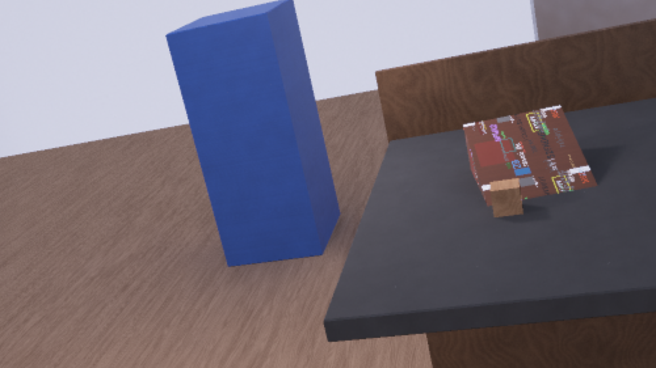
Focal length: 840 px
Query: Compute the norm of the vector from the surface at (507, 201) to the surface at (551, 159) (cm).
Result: About 15 centimeters
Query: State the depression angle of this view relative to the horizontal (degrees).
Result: About 17 deg
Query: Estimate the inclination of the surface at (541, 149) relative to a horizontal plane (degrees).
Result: About 22 deg
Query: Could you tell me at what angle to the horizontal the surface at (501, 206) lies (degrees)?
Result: About 90 deg
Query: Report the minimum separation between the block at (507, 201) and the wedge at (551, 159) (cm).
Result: About 1 centimeter
